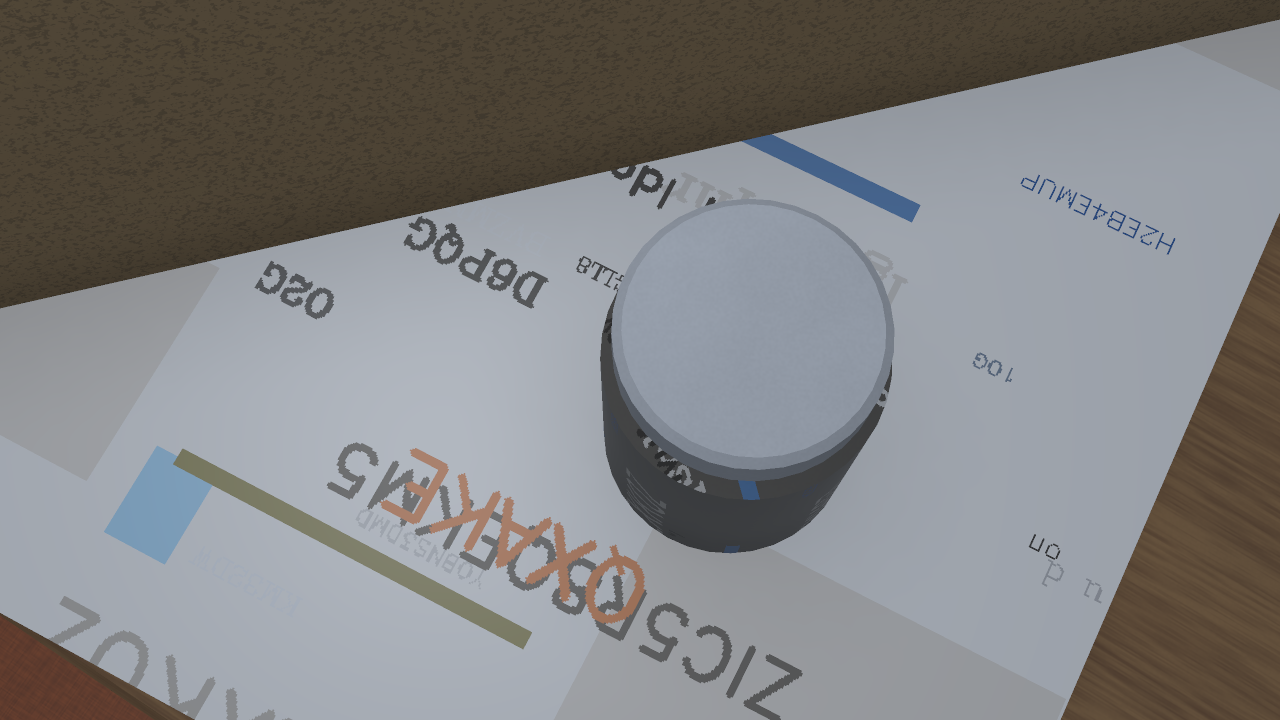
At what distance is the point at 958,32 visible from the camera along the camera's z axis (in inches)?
15.79

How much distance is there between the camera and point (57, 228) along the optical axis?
381 millimetres

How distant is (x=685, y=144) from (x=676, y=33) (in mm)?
65

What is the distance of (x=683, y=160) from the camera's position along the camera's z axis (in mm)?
432

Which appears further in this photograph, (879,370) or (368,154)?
(368,154)

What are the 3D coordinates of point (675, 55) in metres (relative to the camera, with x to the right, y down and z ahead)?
(0.008, -0.071, 0.374)

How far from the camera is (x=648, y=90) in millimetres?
389

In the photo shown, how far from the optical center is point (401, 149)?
1.268 feet

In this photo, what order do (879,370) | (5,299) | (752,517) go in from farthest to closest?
(5,299) → (752,517) → (879,370)

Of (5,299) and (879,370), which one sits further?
(5,299)

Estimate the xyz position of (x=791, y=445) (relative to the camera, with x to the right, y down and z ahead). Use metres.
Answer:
(0.030, 0.017, 0.313)

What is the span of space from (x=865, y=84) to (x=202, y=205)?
171 mm

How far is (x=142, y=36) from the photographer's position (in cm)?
31.0

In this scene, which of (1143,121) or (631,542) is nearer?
(631,542)

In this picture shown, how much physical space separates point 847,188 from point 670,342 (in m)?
0.13

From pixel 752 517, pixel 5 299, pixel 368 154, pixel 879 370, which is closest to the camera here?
pixel 879 370

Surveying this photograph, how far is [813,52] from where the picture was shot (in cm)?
39.1

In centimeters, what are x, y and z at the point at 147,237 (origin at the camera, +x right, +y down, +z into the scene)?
(-12.3, -3.1, 39.9)

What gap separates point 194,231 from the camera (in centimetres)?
40.2

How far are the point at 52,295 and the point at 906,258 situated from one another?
0.23 meters

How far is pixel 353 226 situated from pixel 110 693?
0.92 m

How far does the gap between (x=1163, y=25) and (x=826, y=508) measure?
0.16 metres

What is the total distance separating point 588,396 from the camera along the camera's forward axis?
1.356 ft
